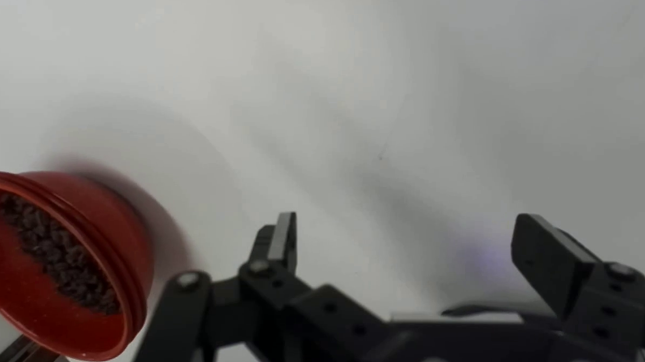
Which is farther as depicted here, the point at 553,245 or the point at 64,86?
the point at 64,86

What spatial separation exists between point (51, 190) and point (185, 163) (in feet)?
0.277

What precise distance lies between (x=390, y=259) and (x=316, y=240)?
0.054 metres

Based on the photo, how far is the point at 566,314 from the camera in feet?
0.415

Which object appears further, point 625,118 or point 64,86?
point 64,86

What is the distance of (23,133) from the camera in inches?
13.04

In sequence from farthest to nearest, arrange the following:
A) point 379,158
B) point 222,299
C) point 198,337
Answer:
point 379,158
point 222,299
point 198,337

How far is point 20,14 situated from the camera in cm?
27.3

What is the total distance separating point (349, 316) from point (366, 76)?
15.6cm

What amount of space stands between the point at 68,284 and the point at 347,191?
278 mm

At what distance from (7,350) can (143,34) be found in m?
1.241

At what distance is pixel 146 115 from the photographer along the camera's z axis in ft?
0.912

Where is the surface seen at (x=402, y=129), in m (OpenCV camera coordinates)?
(0.046, -0.029, 0.224)

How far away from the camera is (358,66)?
21.5 centimetres

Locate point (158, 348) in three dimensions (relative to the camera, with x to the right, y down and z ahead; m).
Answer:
(-0.035, 0.036, 0.086)

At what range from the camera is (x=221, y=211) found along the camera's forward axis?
0.299m

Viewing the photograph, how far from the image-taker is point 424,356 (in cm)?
7.4

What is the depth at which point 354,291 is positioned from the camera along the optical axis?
29.6 centimetres

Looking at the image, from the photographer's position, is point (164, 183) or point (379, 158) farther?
point (164, 183)

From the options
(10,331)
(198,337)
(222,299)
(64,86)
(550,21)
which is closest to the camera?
(198,337)

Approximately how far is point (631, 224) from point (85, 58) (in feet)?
1.147

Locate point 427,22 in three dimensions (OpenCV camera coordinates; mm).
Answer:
(52, -78, 195)

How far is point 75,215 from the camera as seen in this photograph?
259 mm
